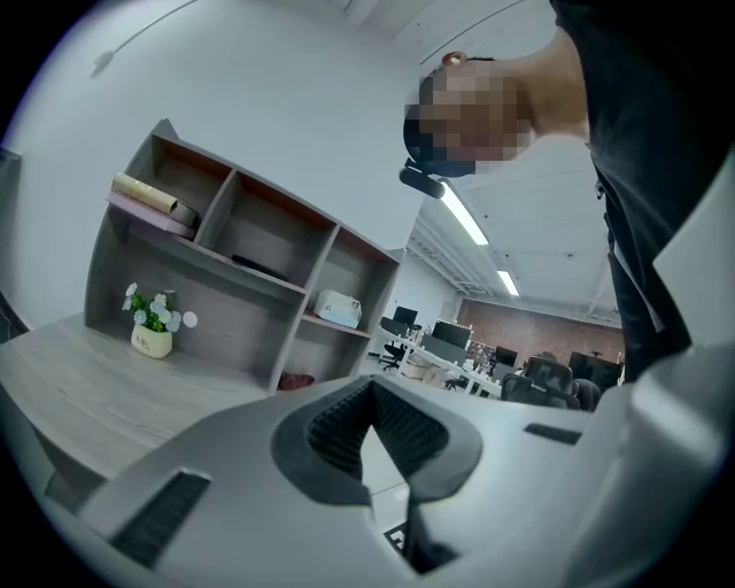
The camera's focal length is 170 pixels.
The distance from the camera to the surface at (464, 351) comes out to 2.1 metres.
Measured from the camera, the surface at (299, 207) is 0.4 metres away.
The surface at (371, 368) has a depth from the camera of 3.2 metres.
